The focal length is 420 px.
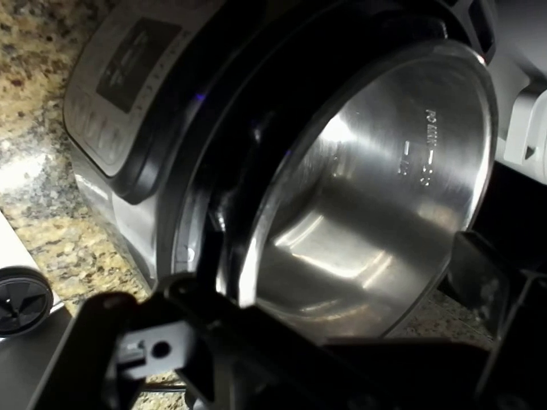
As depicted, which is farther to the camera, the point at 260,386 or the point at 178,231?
the point at 178,231

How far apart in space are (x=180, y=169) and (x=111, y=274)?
0.251 meters

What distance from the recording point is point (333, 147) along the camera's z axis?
1.126 ft

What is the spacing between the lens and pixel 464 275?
0.153 m

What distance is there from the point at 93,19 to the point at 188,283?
25.0 cm

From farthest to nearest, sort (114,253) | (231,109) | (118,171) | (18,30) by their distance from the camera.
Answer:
(114,253) > (18,30) > (118,171) > (231,109)

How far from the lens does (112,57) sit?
0.213m

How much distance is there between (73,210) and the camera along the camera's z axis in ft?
1.097

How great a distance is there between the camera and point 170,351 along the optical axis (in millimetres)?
114

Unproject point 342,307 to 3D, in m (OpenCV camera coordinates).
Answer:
(0.049, 0.074, 0.303)

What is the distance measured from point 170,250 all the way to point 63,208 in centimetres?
19.5

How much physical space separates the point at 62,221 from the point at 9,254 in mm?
191

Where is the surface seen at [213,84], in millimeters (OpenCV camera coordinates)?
(-24, -48, 165)

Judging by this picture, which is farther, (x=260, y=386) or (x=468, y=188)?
(x=468, y=188)

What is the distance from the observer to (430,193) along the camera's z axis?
306 millimetres

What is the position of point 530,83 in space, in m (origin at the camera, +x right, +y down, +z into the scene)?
(0.245, -0.116, 0.405)

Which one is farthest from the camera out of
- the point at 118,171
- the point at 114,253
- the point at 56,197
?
the point at 114,253

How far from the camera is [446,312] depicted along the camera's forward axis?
0.586 meters

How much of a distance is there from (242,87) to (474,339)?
0.526m

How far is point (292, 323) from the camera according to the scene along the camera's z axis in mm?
280

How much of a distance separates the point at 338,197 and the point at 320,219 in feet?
0.076

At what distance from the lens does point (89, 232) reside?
13.78 inches
